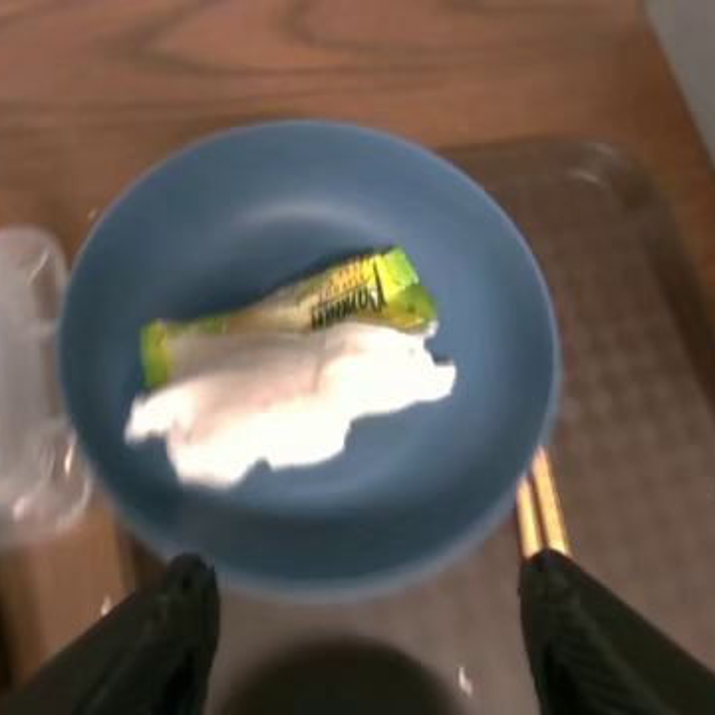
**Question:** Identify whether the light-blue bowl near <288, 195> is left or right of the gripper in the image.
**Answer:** Left

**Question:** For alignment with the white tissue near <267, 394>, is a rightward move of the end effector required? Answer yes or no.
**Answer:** No

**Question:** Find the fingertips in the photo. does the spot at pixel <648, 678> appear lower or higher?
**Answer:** Lower

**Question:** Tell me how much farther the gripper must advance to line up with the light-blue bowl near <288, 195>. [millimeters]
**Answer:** ~238 millimeters

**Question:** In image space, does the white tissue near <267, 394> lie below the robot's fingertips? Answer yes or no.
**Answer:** No

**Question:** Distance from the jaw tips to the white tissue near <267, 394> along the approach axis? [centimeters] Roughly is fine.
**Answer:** ~16 centimeters

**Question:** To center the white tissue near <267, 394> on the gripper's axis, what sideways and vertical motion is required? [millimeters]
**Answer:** Left 38 millimeters, then down 55 millimeters

